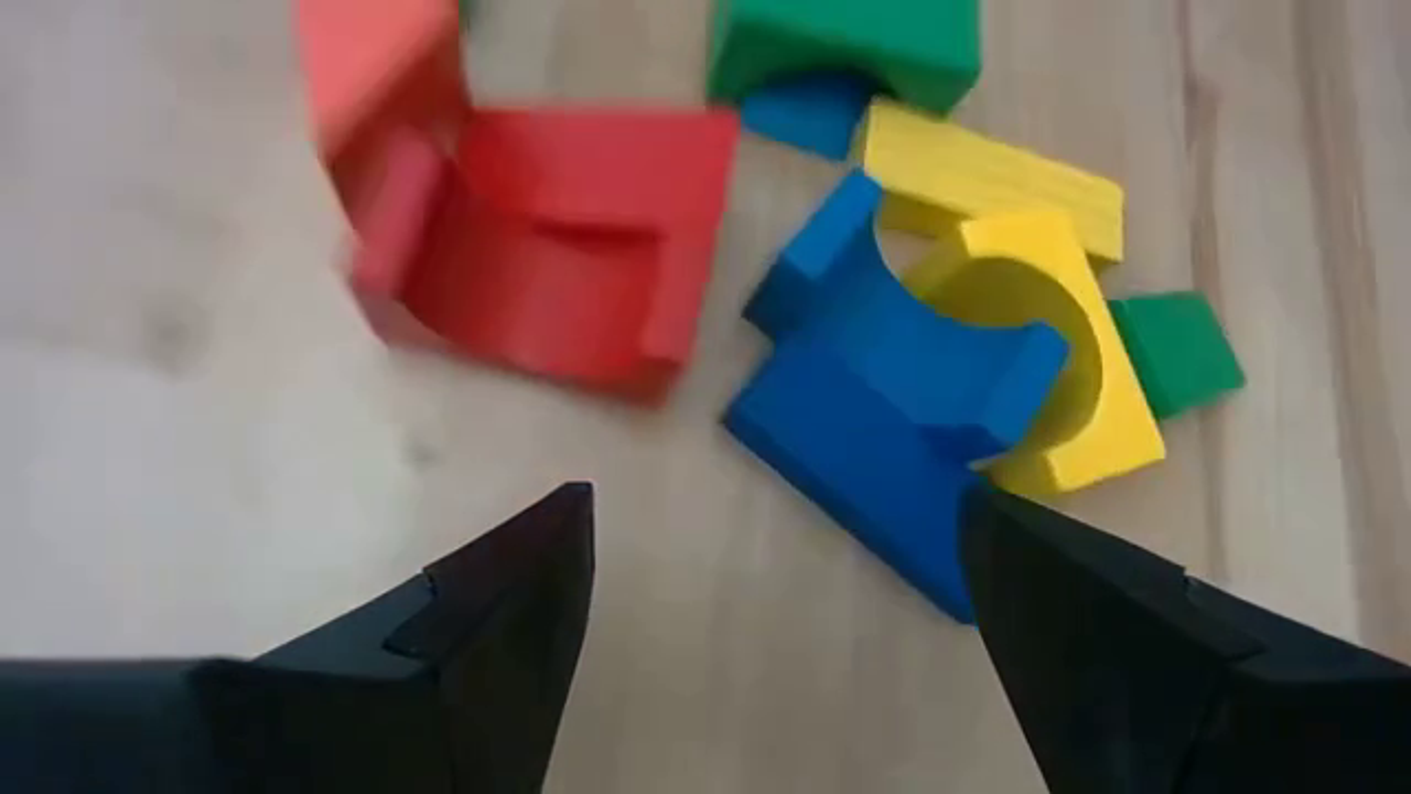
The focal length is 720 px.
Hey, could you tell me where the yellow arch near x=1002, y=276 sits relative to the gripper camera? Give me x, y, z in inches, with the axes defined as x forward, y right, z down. [6.0, 2.5, -1.1]
